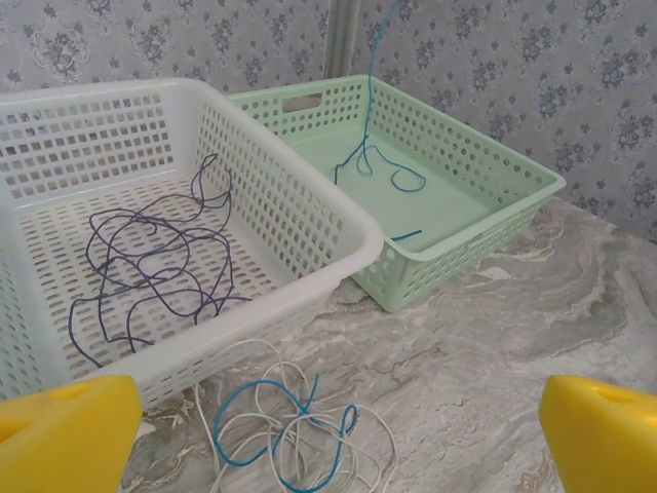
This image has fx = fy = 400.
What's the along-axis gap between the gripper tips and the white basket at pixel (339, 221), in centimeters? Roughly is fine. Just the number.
22
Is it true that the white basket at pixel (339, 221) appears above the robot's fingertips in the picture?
yes
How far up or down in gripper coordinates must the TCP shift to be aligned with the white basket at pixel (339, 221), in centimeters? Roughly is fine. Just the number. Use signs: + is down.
5
